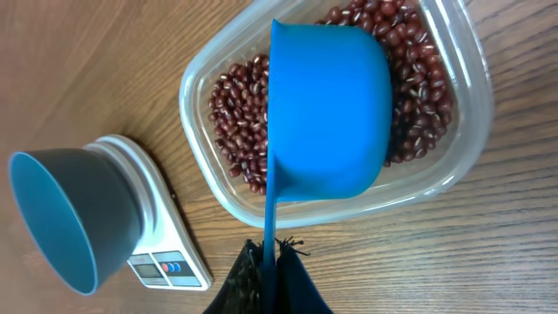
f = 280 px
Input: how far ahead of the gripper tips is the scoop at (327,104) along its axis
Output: 2.6 cm
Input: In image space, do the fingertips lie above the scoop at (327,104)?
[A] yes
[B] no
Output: B
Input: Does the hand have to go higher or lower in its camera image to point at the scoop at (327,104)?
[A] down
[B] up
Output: B
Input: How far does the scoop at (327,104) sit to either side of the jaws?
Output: 1.8 cm to the right
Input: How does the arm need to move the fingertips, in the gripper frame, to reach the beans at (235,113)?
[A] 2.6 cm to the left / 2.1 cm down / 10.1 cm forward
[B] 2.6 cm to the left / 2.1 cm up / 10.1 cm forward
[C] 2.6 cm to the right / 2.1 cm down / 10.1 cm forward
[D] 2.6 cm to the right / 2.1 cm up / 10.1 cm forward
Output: B
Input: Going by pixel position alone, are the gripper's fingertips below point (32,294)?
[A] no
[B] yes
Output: A
